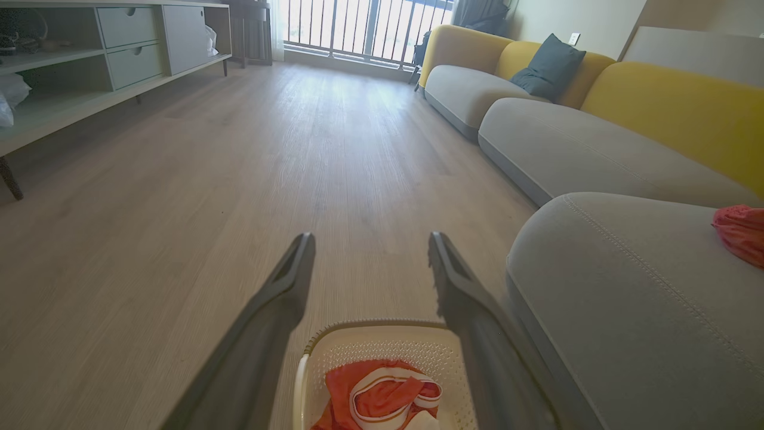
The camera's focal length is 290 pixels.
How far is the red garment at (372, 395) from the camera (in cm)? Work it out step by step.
Actual span ≈ 18.7 cm
Opposite edges: (330, 395), (440, 395)
Apparent span = 440 − 330 = 110 px
Depth = focal length × actual span / apparent span = 290 × 18.7 / 110 = 49.3 cm
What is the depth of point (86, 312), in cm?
56.7
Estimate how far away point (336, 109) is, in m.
1.982
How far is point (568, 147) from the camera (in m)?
1.085
